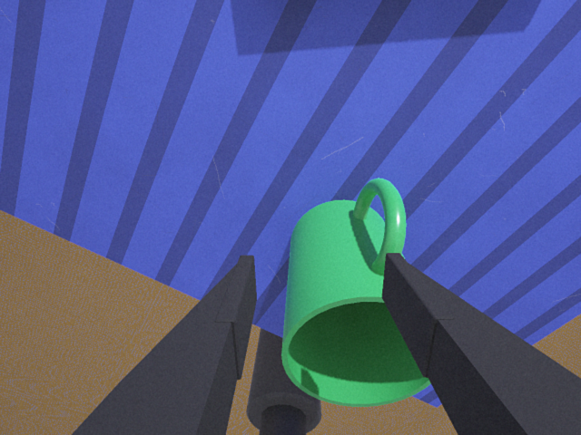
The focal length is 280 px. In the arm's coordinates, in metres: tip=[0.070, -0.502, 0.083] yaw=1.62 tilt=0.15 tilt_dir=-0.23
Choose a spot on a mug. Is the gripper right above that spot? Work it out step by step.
Mug: at (353, 334)
Spot straight below the gripper: (311, 178)
Error right in the picture ~ 0.031 m
Error up in the picture ~ -0.100 m
Picture right, in the arm's axes = (cos(yaw), sin(yaw)) = (cos(1.62), sin(1.62)) = (-0.049, 0.999)
Picture up, in the arm's axes = (-sin(yaw), cos(yaw)) = (-0.999, -0.049)
Move = error right * picture right + error up * picture up = 0.031 * (-0.049, 0.999) + (-0.100) * (-0.999, -0.049) = (0.098, 0.036) m
New position = tip + move = (0.070, -0.502) + (0.098, 0.036) = (0.168, -0.466) m
Length of the move = sqrt(0.098**2 + 0.036**2) = 0.104 m
Lined up (within 0.02 m)? 0.104 >= 0.02, so no
